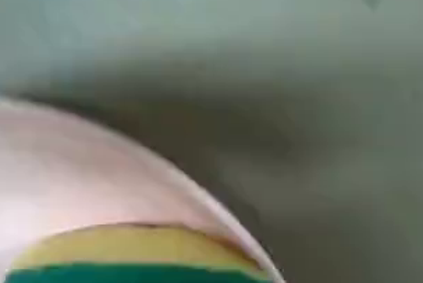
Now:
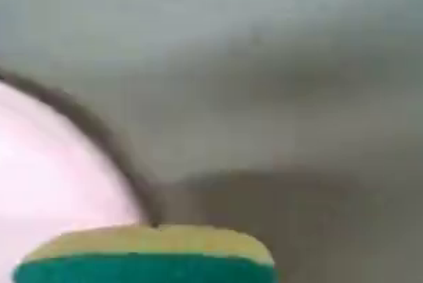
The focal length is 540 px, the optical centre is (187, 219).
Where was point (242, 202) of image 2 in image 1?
out of view
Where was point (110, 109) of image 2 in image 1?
[258, 183]
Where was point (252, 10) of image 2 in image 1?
out of view
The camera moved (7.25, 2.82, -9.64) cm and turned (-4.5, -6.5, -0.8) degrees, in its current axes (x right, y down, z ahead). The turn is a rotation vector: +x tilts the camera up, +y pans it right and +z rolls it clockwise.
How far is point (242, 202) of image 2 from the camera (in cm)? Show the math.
Match in image 1: out of view, so can't triangulate
Depth ≈ 25.1 cm
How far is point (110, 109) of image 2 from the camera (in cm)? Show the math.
Match in image 1: (258, 183)
Lens distortion: small
With the camera's turn undone = (258, 183) rotated by (4.5, 6.5, 0.8) degrees = (323, 140)
Parallax in x = 323 - 110 = 213 px
Pixels from centre = 323 - 187 = 136 px
Depth = (focal length * move right - pixels from centre * move ahead) / parallax = (540 * 7.25 - 136 * (-9.64)) / 213 = (3915 - (-1311.04)) / 213 = 5226.04 / 213 = 24.5 cm
